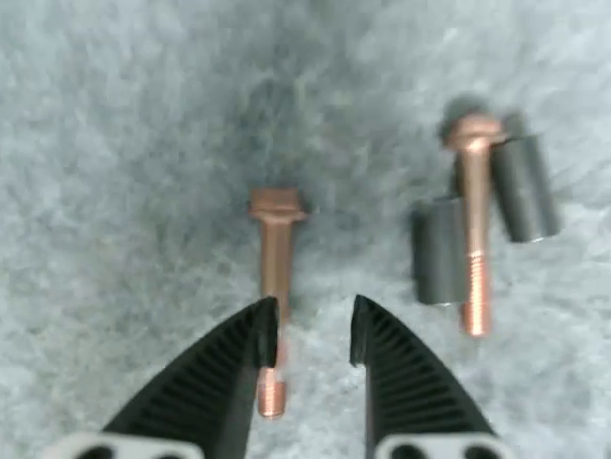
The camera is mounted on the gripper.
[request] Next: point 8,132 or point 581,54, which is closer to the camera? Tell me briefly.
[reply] Going with point 8,132.
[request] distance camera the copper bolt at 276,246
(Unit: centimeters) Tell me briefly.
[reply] Roughly 13.5cm from the viewpoint.
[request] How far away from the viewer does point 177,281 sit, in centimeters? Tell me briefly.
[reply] Around 13.9cm.
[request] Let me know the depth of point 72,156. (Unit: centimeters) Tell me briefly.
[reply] Looks like 13.4cm.
